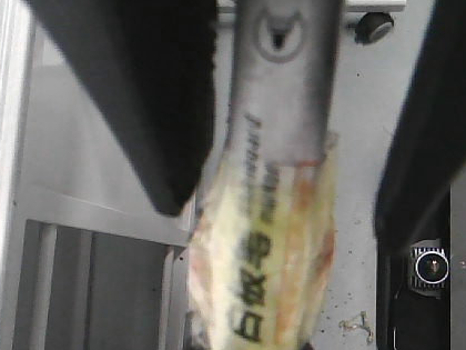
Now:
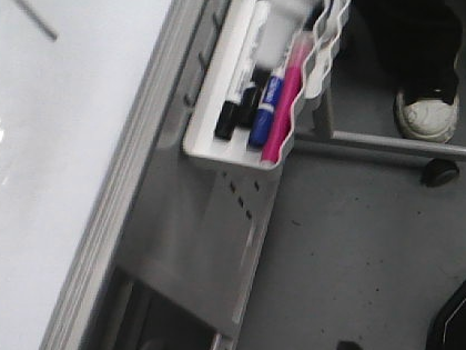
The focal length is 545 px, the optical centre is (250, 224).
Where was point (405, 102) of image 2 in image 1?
out of view
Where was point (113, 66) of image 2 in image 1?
out of view
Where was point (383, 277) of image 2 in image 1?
hidden
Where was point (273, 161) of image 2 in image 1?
hidden
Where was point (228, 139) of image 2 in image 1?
hidden
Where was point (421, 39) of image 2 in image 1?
out of view
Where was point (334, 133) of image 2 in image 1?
hidden
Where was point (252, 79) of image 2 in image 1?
out of view
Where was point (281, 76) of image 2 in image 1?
out of view
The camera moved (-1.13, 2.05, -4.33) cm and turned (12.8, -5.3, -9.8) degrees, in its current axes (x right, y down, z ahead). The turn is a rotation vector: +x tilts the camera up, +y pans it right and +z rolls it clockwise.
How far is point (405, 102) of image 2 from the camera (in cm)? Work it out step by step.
In image 1: out of view, so can't triangulate
Estimated depth ≈ 113.1 cm
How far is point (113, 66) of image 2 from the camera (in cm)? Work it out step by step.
In image 1: out of view, so can't triangulate
Estimated depth ≈ 29.6 cm
